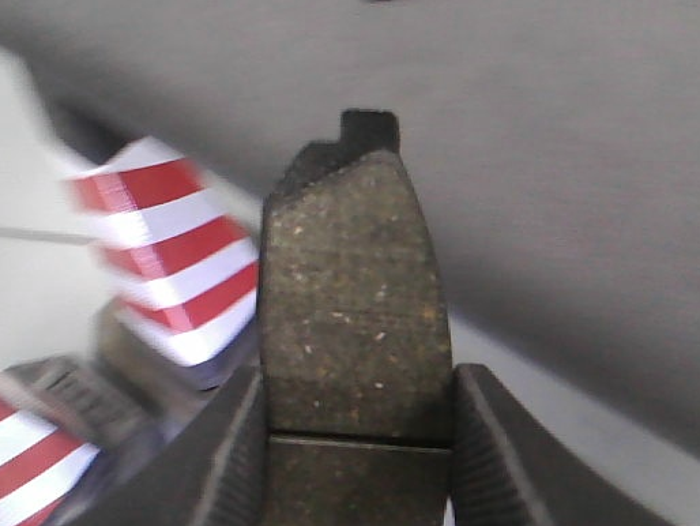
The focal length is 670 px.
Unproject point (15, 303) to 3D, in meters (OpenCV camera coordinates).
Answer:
(-0.642, 0.077, 1.320)

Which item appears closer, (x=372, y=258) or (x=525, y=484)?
(x=525, y=484)

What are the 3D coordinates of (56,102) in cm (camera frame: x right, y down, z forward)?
(-31.5, -17.3, 73.3)

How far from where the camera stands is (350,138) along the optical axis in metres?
0.123

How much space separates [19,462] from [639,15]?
809 millimetres

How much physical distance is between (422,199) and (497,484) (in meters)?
0.307

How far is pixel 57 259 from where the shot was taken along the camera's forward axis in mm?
1365

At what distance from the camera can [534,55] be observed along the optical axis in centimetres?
43.7

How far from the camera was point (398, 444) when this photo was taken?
11.9cm

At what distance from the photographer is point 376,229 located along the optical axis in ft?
0.384

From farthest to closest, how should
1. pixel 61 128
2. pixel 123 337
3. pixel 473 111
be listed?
pixel 123 337 → pixel 61 128 → pixel 473 111

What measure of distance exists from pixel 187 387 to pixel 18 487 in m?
0.358

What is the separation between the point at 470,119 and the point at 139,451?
0.837m

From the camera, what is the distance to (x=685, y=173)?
0.375 m

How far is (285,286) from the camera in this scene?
11.7 cm

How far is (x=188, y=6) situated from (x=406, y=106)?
0.673 ft

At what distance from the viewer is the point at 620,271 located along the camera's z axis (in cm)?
34.9

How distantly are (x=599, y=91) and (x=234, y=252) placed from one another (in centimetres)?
73.6

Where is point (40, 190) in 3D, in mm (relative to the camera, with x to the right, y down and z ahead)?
(-633, -150, 1398)

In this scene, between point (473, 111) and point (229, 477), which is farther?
point (473, 111)

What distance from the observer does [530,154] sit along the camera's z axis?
0.396 metres

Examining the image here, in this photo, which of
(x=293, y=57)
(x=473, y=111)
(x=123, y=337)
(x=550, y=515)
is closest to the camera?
(x=550, y=515)
